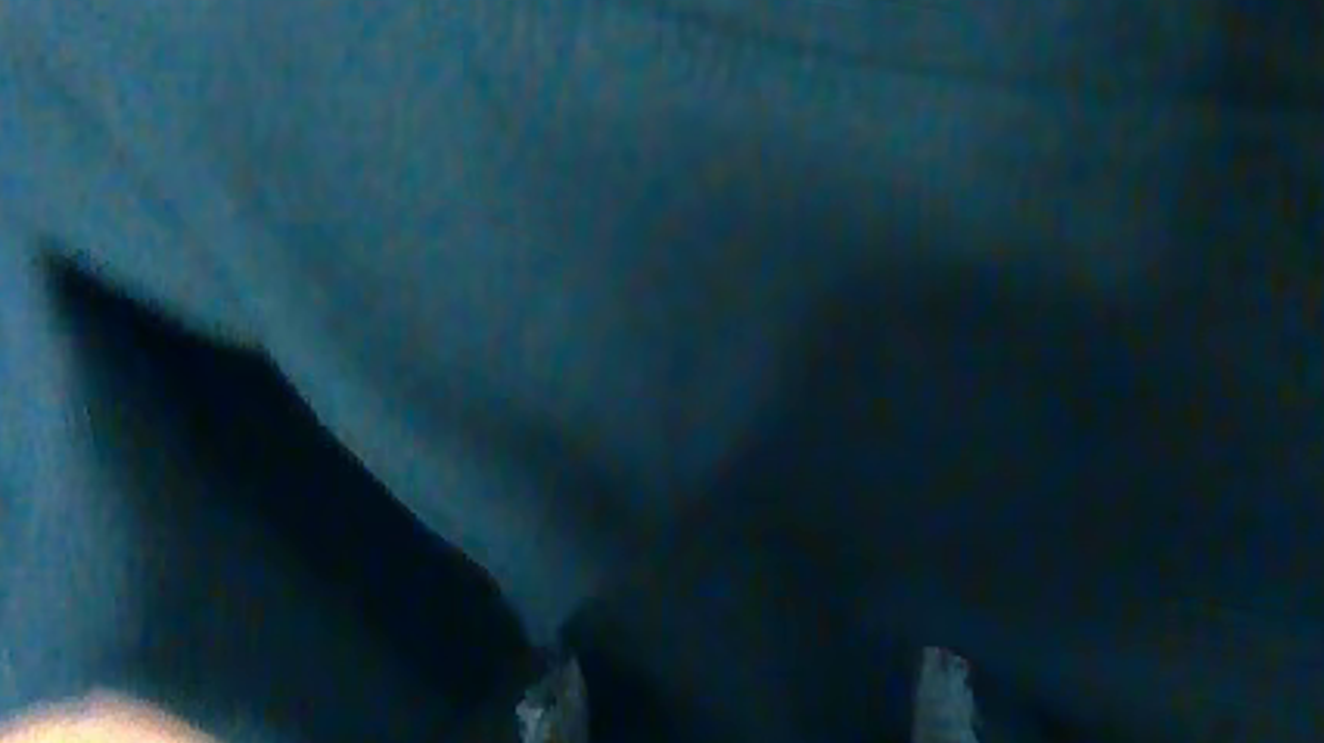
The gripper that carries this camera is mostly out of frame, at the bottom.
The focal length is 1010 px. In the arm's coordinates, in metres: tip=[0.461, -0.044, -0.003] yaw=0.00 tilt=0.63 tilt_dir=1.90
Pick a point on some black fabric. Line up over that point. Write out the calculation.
Black fabric: at (794, 175)
Going straight down, the gripper lands at: (767, 712)
Error right in the picture ≈ 0.003 m
Error up in the picture ≈ 0.056 m
Picture right, in the arm's axes = (cos(yaw), sin(yaw)) = (cos(0.00), sin(0.00)) = (1.000, 0.000)
Picture up, in the arm's axes = (-sin(yaw), cos(yaw)) = (0.000, 1.000)
Move = error right * picture right + error up * picture up = 0.003 * (1.000, 0.000) + 0.056 * (0.000, 1.000) = (0.003, 0.056) m
Target = tip + move = (0.461, -0.044) + (0.003, 0.056) = (0.464, 0.012) m
Distance to move = sqrt(0.003^2 + 0.056^2) = 0.056 m
Lined up before moving (within 0.02 m)? 0.056 >= 0.02, so no
